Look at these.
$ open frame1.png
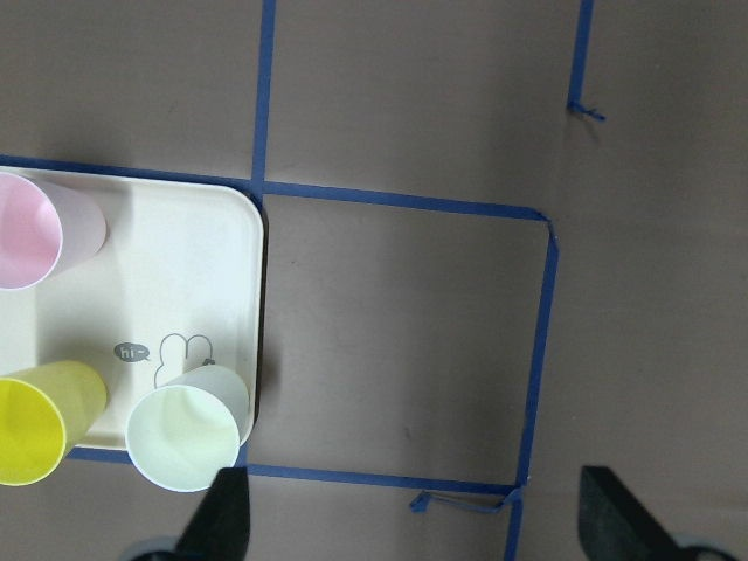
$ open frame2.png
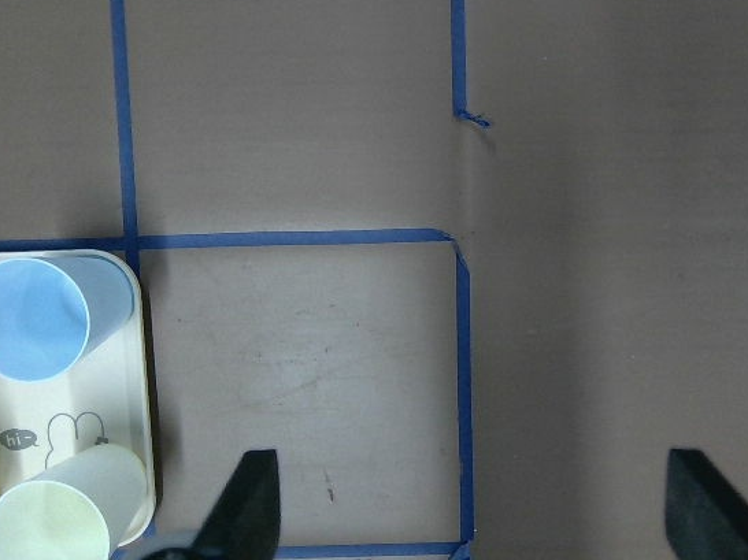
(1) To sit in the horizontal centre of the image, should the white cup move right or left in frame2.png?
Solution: right
